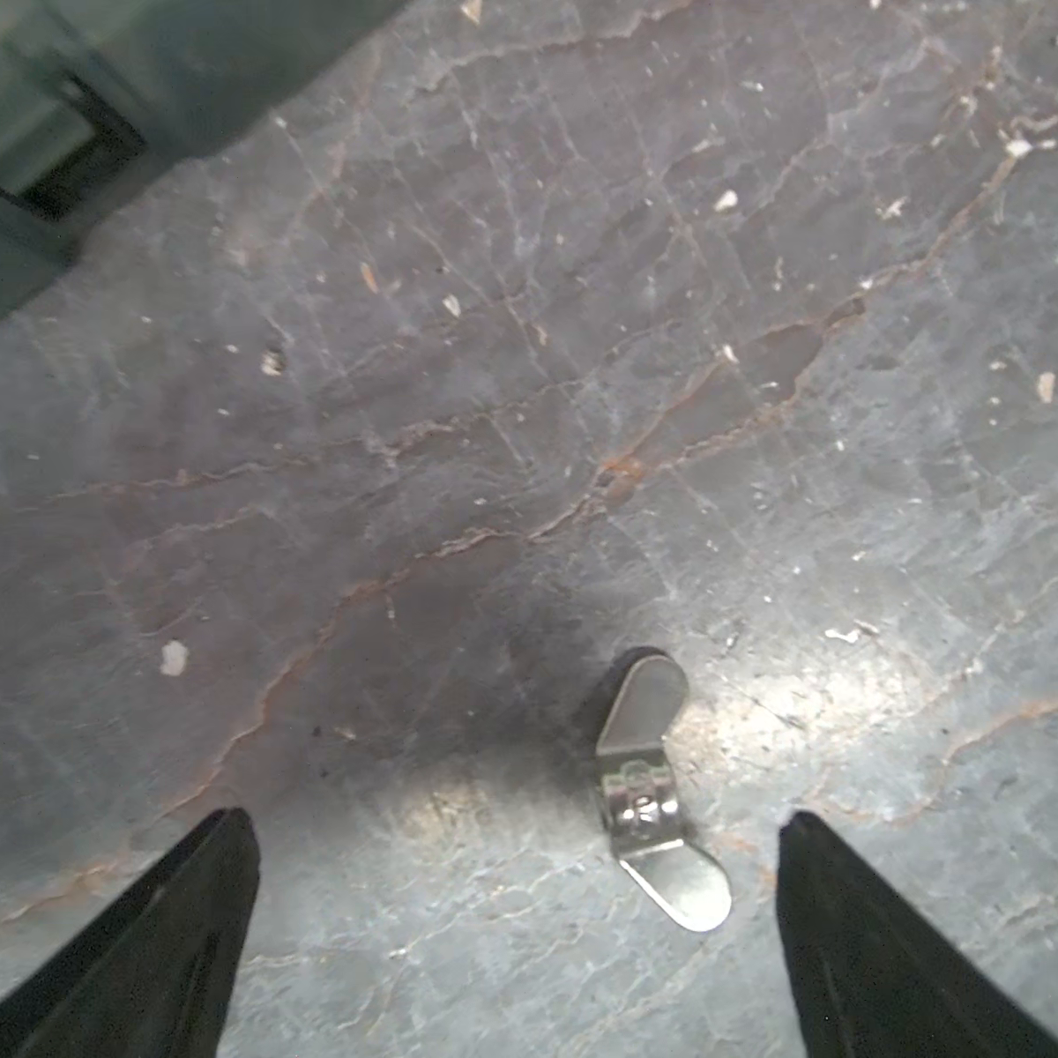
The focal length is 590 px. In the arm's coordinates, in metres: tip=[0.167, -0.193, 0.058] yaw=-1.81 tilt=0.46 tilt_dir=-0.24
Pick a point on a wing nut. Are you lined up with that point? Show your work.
Wing nut: pixel (649, 788)
Going straight down, the gripper lands at: (502, 730)
Gap right in the image: about 0.033 m
Gap up in the image: about -0.006 m
Image right, in the arm's axes = (cos(yaw), sin(yaw)) = (cos(-1.81), sin(-1.81)) = (-0.237, -0.972)
Image up, in the arm's axes = (-sin(yaw), cos(yaw)) = (0.972, -0.237)
Move = gap right * image right + gap up * image up = 0.033 * (-0.237, -0.972) + (-0.006) * (0.972, -0.237) = (-0.014, -0.031) m
Target = tip + move = (0.167, -0.193) + (-0.014, -0.031) = (0.153, -0.224) m
Length of the move = sqrt((-0.014)^2 + (-0.031)^2) = 0.034 m
Lined up (within 0.02 m)? 0.034 >= 0.02, so no
